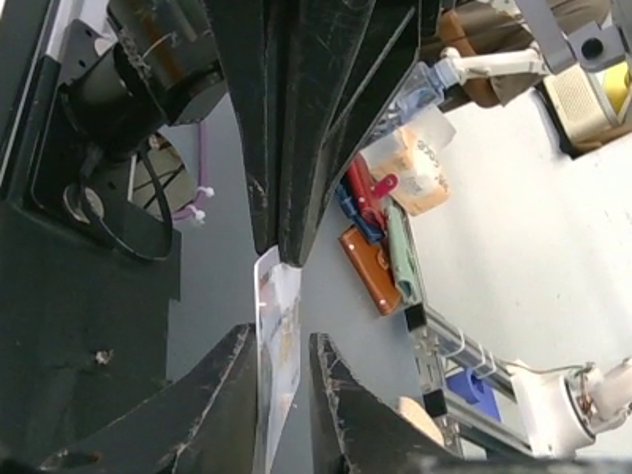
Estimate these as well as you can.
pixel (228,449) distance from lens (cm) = 9
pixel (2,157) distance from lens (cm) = 38
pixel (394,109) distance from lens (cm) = 80
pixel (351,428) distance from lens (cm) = 8
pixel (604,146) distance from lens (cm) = 250
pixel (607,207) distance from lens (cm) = 239
